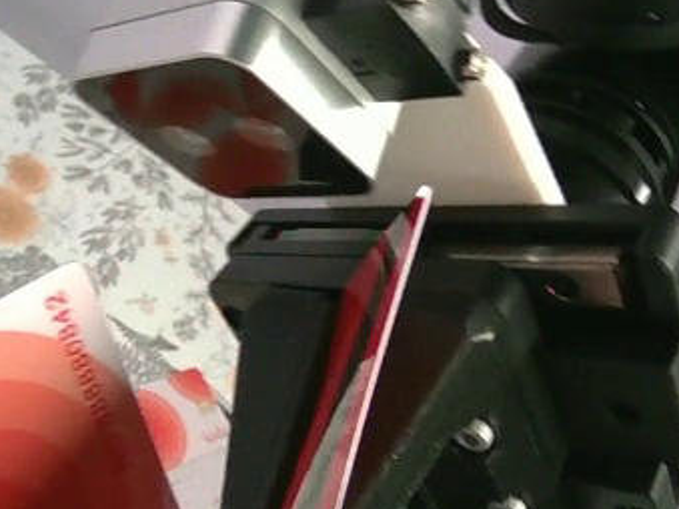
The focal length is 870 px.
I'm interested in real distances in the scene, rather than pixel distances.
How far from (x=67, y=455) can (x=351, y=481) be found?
5.1 cm

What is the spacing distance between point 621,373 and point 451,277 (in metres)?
0.034

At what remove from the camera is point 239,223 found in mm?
663

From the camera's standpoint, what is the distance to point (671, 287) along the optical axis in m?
0.141

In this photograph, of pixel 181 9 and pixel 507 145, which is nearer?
pixel 181 9

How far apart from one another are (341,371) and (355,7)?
0.206 feet

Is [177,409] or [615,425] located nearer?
[615,425]

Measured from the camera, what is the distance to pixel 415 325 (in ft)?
0.483

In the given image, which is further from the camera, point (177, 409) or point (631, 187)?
point (177, 409)

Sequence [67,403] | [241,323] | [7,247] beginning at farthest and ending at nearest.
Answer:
[7,247]
[241,323]
[67,403]

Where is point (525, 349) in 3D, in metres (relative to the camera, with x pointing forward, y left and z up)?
(0.150, -0.032, -0.017)

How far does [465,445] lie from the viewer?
0.150m

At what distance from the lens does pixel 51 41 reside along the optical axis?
644 mm

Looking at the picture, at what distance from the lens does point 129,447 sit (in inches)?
4.26

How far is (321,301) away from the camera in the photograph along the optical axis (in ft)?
0.535

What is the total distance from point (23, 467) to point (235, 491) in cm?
5.5

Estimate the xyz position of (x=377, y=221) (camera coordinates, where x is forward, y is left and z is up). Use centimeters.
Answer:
(17.6, -0.8, 0.7)

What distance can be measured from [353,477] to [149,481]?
0.038 m

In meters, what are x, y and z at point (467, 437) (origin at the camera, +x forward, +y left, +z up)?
(0.149, -0.022, -0.032)

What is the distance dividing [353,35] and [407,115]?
34 millimetres

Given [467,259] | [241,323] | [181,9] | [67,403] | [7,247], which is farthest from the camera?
[7,247]

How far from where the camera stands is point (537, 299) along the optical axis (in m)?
0.157

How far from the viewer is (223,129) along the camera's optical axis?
14.1cm
